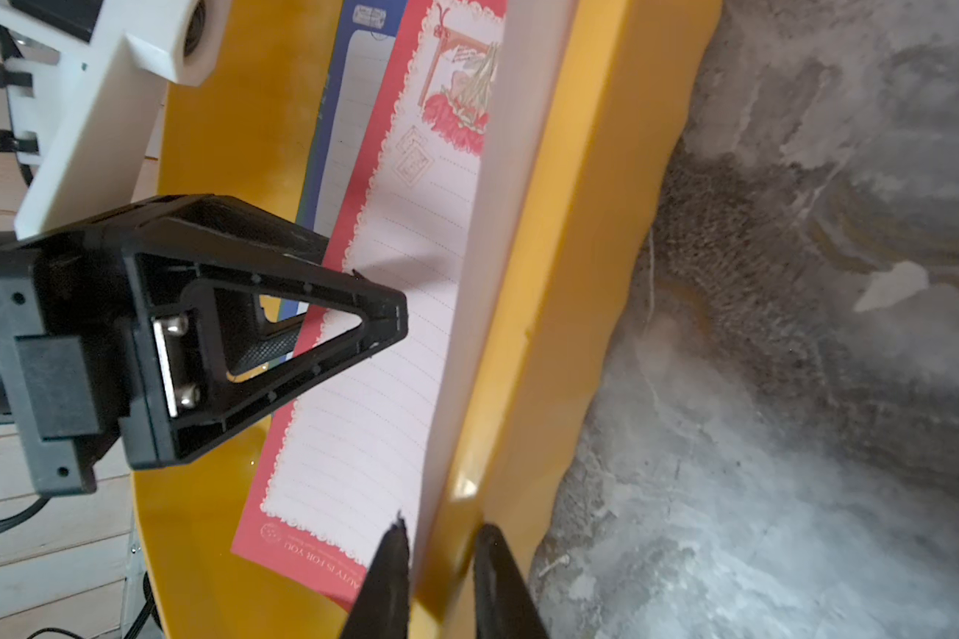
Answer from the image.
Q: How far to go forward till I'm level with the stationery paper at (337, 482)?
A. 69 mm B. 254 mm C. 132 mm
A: A. 69 mm
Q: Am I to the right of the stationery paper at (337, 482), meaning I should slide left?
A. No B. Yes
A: B. Yes
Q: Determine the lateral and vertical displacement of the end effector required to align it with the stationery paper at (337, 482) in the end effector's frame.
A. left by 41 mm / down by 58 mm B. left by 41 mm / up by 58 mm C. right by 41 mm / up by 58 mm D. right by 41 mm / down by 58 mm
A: A. left by 41 mm / down by 58 mm
